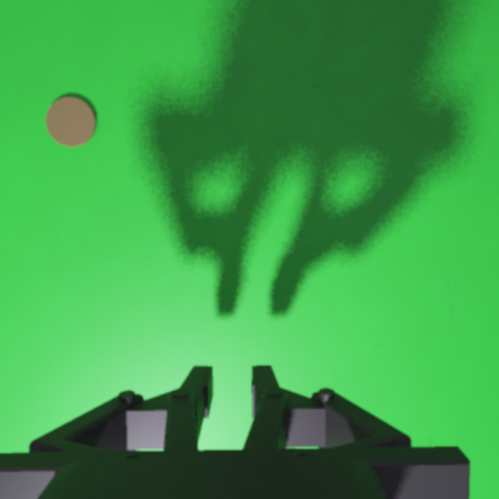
Query: The coin: how far in front of the fingers, along the direction the hand points (cm)? Digits only.
Result: 2
Query: Fingertips to the spot at (201, 229): how far (cm)? Digits only.
Result: 6
Query: is the gripper right of the coin
True or false?
Result: true
Query: If the hand keeps moving straight where it points, how far until the fingertips are level with the spot at (388, 105) (cm)? Digits only.
Result: 2
Query: aim check on the spot at (493, 276), tolerance 5 cm
True or false?
Result: false
Query: up or down, gripper frame, gripper line to the coin, how far
Report lengths in cm. Digits only. Use signs: + is up.
Result: 9
